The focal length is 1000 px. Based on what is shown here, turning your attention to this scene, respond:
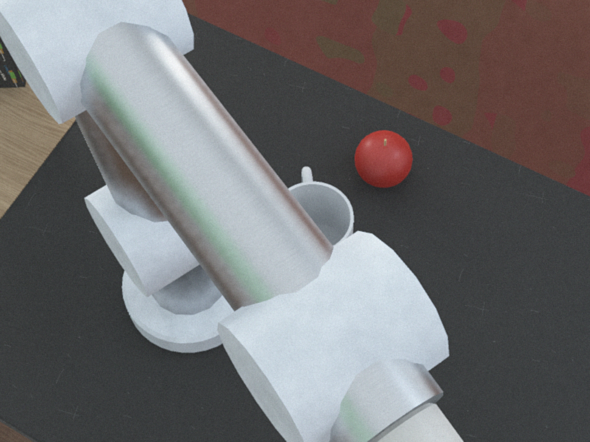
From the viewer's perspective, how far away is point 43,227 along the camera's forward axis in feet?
3.670

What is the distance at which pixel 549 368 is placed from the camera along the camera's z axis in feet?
3.367

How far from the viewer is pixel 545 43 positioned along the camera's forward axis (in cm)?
143.1

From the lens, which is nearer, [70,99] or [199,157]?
[199,157]

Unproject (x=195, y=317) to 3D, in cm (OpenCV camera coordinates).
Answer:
(-10.2, 9.9, 102.5)

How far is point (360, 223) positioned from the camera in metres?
1.111

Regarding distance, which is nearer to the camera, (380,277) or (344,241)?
(380,277)

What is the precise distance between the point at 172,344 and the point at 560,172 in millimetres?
879

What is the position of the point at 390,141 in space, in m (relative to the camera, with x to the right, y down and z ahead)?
(0.104, -0.087, 1.092)

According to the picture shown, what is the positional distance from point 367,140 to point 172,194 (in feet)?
1.500

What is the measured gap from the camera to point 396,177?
1.095 metres

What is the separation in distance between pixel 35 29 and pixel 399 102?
1122 millimetres

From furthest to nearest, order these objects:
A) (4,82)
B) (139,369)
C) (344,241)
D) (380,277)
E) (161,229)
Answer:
(4,82)
(139,369)
(161,229)
(344,241)
(380,277)

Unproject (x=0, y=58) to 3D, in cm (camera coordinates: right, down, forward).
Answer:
(-34.0, -18.8, 115.6)

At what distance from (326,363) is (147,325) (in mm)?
441

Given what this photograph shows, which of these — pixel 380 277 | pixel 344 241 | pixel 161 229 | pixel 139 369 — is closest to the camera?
pixel 380 277

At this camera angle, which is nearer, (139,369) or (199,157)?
(199,157)

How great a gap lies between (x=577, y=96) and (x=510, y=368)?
603 millimetres

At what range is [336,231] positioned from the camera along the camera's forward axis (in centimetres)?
110.2

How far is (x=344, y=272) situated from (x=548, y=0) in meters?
0.851

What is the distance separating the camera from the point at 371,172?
1091 mm

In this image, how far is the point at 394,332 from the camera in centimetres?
62.8

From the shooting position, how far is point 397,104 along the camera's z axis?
175.6 centimetres
